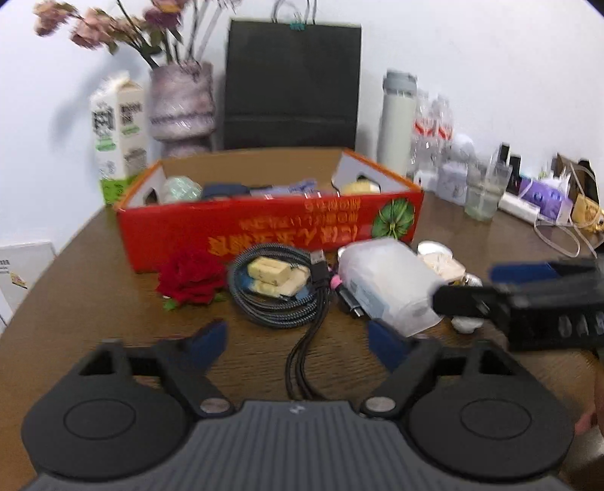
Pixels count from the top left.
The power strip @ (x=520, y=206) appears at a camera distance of 46 cm.
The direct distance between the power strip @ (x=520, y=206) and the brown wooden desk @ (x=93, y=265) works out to 73 cm.
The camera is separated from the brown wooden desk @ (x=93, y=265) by 26 cm.
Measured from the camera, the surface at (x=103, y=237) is 32 cm away.
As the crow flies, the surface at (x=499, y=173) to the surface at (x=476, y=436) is 48 cm.
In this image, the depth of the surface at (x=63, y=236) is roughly 59 cm.
